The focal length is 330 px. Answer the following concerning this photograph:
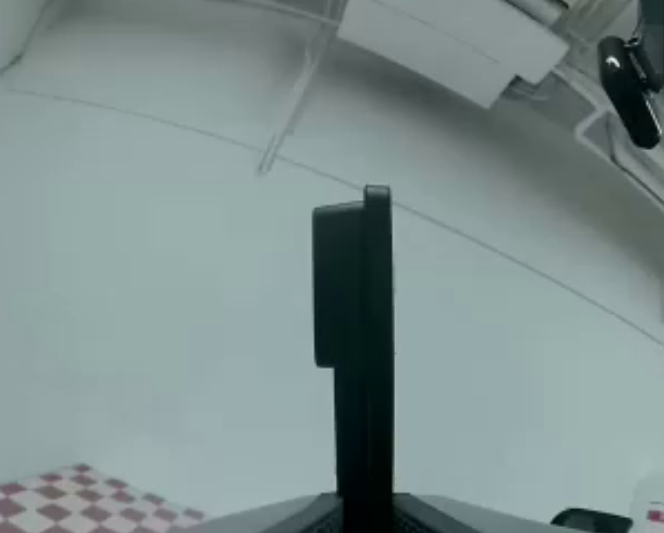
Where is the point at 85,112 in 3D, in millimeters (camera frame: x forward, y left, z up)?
(1474, 1223, 803)

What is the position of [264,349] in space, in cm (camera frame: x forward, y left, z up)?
(115.7, 24.4, -28.7)

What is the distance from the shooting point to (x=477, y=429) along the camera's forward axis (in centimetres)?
115.5

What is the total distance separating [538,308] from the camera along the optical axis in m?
1.420

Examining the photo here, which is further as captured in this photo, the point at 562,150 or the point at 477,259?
the point at 562,150

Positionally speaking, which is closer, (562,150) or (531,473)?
(531,473)

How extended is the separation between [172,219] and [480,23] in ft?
5.180

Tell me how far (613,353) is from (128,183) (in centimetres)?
250.0

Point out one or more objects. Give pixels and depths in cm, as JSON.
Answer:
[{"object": "handset", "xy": [353, 378], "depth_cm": 9.4}]

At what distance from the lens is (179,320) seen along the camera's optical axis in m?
1.155

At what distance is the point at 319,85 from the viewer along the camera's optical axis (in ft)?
5.676

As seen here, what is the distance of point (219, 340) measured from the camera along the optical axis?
1.147 m

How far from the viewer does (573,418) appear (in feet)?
4.036

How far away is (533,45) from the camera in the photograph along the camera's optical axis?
1299 millimetres

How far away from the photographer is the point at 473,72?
1525 mm

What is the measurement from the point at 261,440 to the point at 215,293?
1.812 feet

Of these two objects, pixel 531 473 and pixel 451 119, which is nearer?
pixel 531 473

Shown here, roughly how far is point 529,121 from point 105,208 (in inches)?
92.93
